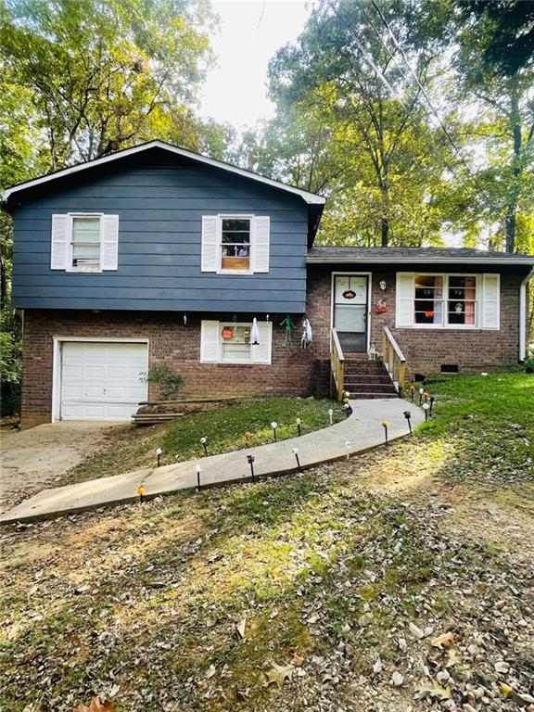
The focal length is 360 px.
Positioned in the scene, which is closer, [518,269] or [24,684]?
[24,684]

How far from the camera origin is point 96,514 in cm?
369

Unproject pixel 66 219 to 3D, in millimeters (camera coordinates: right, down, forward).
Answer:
(-4919, -3351, 8891)

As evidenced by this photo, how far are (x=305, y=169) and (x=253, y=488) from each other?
19491 mm

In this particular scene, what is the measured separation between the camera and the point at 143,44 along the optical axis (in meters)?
14.3

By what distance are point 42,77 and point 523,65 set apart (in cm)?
1532

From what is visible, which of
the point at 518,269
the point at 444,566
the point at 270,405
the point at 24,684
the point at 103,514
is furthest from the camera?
the point at 518,269

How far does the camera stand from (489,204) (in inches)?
564

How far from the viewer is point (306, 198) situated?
28.5 ft

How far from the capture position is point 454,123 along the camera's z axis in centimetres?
1616

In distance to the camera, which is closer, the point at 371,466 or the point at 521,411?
the point at 371,466

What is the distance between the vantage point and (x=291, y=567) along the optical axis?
8.34ft

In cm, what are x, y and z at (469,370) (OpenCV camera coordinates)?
(520, 37, 931)

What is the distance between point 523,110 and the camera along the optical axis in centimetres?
1136

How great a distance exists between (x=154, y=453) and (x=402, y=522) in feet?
13.3

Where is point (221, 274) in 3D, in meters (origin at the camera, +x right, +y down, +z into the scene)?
(-1.13, -1.99, 8.91)

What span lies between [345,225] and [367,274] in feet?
30.3

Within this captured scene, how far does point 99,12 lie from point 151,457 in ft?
50.9

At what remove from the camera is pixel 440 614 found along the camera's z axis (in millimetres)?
2074

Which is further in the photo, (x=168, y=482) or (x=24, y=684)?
(x=168, y=482)

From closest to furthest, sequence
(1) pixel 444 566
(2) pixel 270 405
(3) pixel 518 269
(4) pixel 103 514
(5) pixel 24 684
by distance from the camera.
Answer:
(5) pixel 24 684
(1) pixel 444 566
(4) pixel 103 514
(2) pixel 270 405
(3) pixel 518 269

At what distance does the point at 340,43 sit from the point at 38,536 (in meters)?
20.4

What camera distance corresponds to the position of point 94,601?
2406 mm
